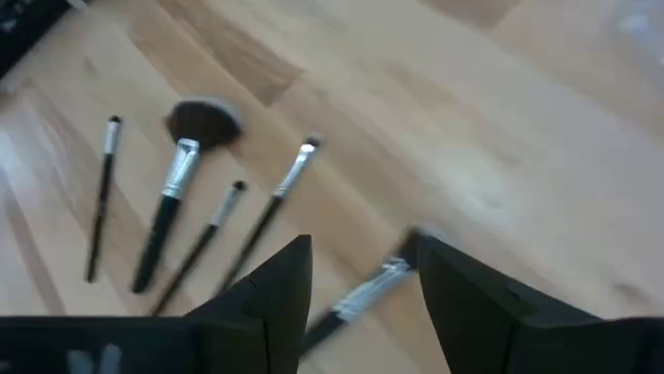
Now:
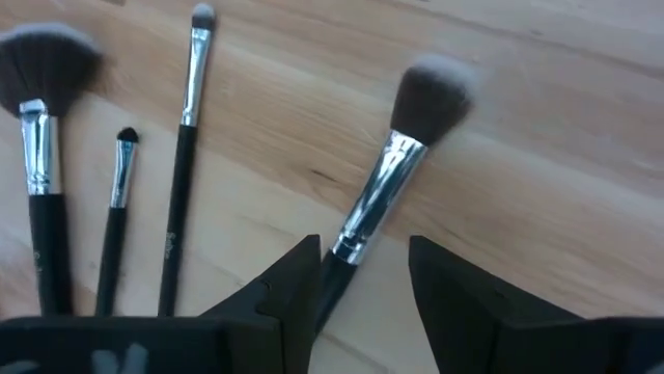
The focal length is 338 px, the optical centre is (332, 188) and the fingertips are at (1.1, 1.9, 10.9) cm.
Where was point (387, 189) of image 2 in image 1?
[381, 287]
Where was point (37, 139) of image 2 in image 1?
[182, 162]
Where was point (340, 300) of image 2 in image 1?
[325, 340]
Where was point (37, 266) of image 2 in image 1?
[150, 240]
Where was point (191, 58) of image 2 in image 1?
[296, 159]
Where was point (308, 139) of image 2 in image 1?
[345, 237]
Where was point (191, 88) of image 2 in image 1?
[289, 175]
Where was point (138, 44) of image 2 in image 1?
[268, 135]
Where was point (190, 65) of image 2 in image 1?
[294, 162]
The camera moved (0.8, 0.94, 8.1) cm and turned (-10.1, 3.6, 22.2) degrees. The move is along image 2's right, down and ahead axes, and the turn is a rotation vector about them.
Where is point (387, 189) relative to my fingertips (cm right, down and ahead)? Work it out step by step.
In image 1: (381, 287)
Lens distortion: small
Without the rotation = (381, 287) rotated by (10.1, -3.6, -22.2) degrees = (380, 205)
Shift in y = 205 - 189 = 16 px
Pixels from centre = 205 - 188 = 17 px
Depth = (focal length * move down - pixels from centre * move ahead) / shift = (338 * 0.94 - 17 * 8.1) / 16 = (317.72 - 137.7) / 16 = 180.02 / 16 = 11.3 cm
Right of the camera = (x - centre x) * depth / focal length = (387 - 332) * 11.3 / 338 = 1.8 cm
Down from the camera = (y - centre y) * depth / focal length = (189 - 188) * 11.3 / 338 = 0.0 cm
Offset = (right, down, depth) - fingertips = (1.8, 0.0, 11.3) - (1.1, 1.9, 10.9) = (0.7, -1.9, 0.4) cm
Is that point where the fingertips would close? maybe
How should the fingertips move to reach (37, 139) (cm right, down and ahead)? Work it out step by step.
In image 1: (182, 162)
Lens distortion: small
Without the rotation = (182, 162) rotated by (10.1, -3.6, -22.2) degrees = (144, 167)
Shift in x = 144 - 37 = 107 px
Pixels from centre = 144 - 332 = -188 px
Depth = (focal length * move right - pixels from centre * move ahead) / shift = (338 * 0.8 - (-188) * 8.1) / 107 = (270.4 - (-1522.8)) / 107 = 1793.2 / 107 = 16.8 cm
Right of the camera = (x - centre x) * depth / focal length = (37 - 332) * 16.8 / 338 = -14.7 cm
Down from the camera = (y - centre y) * depth / focal length = (139 - 188) * 16.8 / 338 = -2.4 cm
Offset = (right, down, depth) - fingertips = (-14.7, -2.4, 16.8) - (1.1, 1.9, 10.9) = (-15.8, -4.3, 5.9) cm
Is that point where the fingertips would close? no
